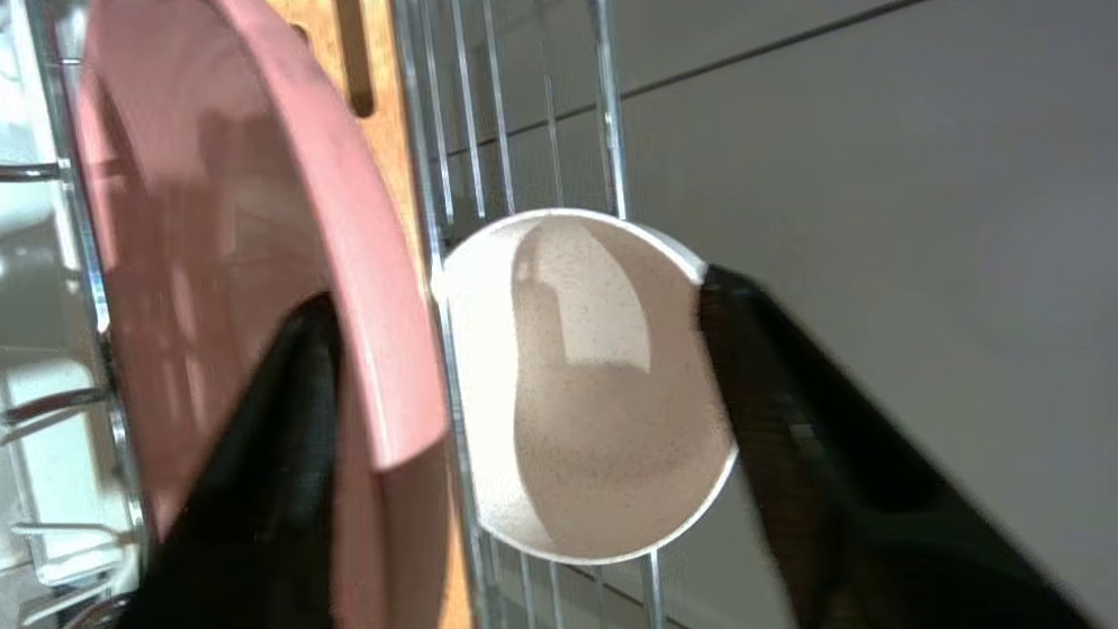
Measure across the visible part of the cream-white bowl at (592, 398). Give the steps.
Real span ≈ 10.8 cm
Edges: (561, 210), (620, 561)
Span in pixels = √((620 - 561)² + (561 - 210)²) = 356 px
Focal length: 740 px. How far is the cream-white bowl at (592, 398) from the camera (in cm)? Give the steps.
Depth = focal length · real span / span in pixels = 740 · 10.8 / 356 = 22.4 cm
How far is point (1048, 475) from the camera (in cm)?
25.3
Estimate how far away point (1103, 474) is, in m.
0.239
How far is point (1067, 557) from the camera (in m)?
0.253
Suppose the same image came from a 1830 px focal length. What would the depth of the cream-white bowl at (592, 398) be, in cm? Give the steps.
Depth = focal length · real span / span in pixels = 1830 · 10.8 / 356 = 55.5 cm
